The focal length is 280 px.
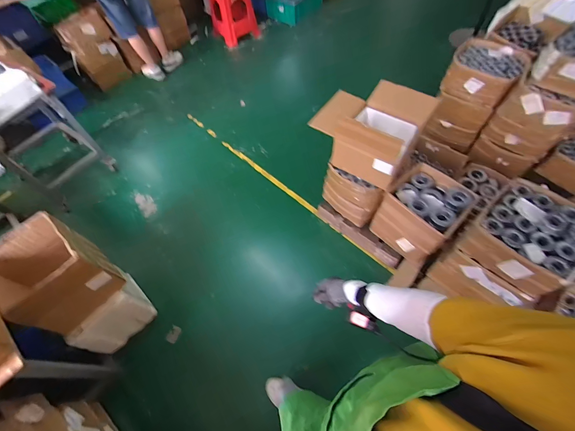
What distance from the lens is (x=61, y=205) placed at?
1.83m

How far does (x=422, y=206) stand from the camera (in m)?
1.37

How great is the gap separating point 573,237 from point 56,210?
2704 mm

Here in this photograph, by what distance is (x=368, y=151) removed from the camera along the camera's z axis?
3.960 ft

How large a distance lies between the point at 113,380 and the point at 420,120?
200.1cm

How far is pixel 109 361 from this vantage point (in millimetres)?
1375

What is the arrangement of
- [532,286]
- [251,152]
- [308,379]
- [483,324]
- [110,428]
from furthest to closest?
[308,379] → [251,152] → [110,428] → [532,286] → [483,324]

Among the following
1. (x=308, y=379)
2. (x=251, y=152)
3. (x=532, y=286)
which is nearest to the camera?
(x=532, y=286)

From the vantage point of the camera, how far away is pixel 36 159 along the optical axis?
6.666 feet

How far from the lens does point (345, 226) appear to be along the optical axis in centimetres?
169.9

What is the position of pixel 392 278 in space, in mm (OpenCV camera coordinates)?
(608, 364, 1607)

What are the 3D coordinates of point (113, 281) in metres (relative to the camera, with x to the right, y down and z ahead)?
(-0.766, 0.290, 1.225)

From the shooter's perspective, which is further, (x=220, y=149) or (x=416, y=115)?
(x=220, y=149)

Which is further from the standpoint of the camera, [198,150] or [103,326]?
[198,150]

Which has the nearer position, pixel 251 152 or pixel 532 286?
pixel 532 286

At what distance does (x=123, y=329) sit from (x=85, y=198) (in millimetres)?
1012

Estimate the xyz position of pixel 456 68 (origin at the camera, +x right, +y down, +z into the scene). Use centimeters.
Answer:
(96.3, -83.5, 158.0)

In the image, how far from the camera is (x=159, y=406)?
1404 millimetres

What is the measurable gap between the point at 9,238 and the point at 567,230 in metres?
2.15

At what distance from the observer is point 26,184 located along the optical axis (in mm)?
1890

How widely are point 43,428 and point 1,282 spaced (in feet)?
1.80

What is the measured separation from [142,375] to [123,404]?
0.435 feet

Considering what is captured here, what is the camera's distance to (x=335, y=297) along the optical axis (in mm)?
673
